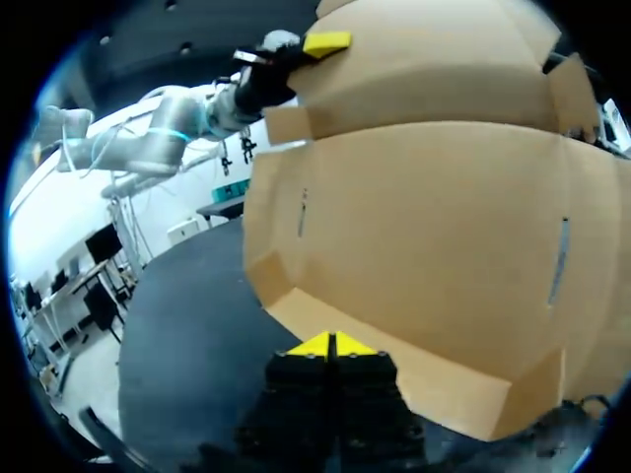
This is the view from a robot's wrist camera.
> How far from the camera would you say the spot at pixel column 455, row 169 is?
0.084 m
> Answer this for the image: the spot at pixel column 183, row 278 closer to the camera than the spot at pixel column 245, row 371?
no
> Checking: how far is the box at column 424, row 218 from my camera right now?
0.100 m
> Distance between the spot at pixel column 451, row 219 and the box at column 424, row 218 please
0.015 m
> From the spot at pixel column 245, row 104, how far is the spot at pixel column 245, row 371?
0.305 m
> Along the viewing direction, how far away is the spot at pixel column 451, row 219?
0.090 m
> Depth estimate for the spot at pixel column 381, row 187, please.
0.118 m
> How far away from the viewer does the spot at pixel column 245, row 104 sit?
0.211 m
